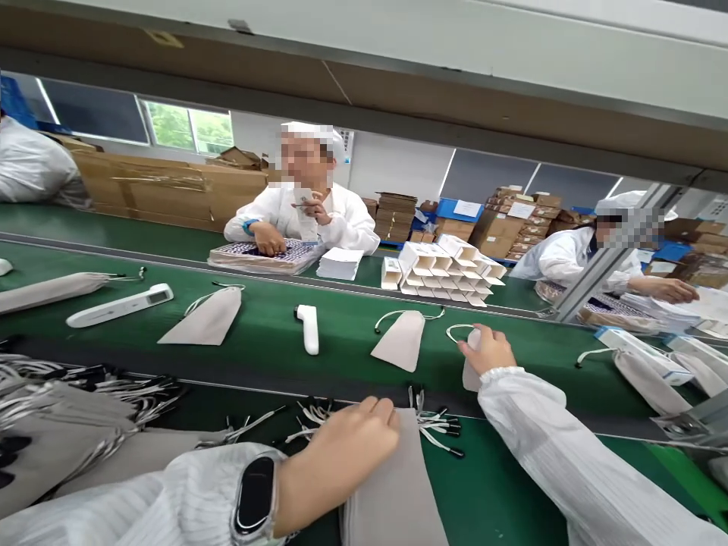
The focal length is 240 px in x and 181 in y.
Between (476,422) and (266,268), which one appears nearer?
(476,422)

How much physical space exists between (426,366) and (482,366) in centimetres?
11.9

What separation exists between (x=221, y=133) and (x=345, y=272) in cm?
939.7

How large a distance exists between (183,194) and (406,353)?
1.090m

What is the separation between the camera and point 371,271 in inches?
36.47

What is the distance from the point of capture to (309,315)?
1.568 feet

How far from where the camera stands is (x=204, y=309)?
47.0 centimetres

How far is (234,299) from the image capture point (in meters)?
0.515

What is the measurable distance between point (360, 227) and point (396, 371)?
687mm

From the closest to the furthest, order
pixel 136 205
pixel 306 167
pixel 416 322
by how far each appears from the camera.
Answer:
pixel 416 322 → pixel 306 167 → pixel 136 205

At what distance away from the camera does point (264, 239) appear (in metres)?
0.729

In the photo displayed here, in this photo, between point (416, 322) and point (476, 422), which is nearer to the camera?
point (476, 422)

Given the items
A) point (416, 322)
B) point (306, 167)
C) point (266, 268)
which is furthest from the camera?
point (306, 167)

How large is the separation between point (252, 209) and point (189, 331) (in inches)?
26.13

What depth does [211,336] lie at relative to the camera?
424 mm

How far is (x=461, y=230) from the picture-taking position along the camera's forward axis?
3.123 meters

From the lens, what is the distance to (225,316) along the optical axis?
46.8 cm

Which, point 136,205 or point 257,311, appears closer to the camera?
point 257,311

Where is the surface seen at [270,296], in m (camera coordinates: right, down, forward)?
(-0.214, 0.074, 0.578)

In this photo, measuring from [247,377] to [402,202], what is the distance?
336.2cm

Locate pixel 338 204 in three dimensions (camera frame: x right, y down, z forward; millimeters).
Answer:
(-91, -349, 922)

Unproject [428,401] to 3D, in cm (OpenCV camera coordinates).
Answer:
(9.3, 24.3, 32.3)

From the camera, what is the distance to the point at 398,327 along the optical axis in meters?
0.455
